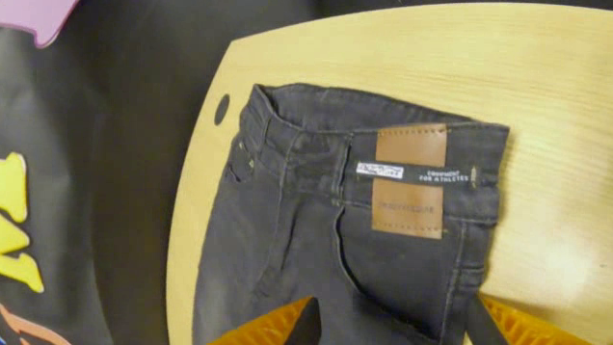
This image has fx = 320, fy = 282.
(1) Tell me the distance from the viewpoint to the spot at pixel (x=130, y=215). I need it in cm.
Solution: around 57.9 centimeters
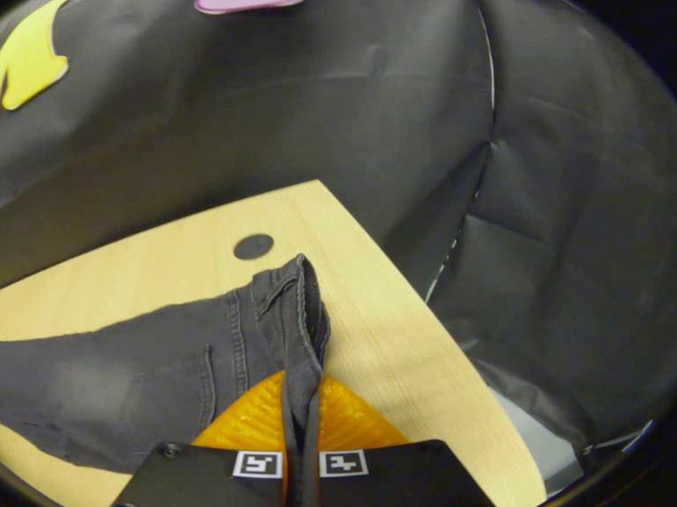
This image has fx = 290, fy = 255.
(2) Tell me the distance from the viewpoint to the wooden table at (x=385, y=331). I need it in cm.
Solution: around 23.4 centimeters
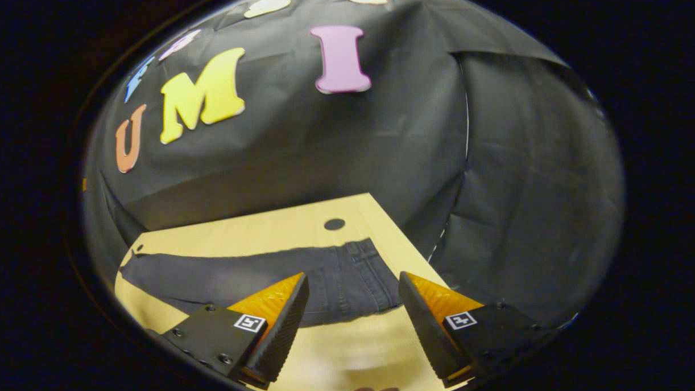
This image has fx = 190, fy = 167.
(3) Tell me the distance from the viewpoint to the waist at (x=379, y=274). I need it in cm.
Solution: around 27.4 centimeters
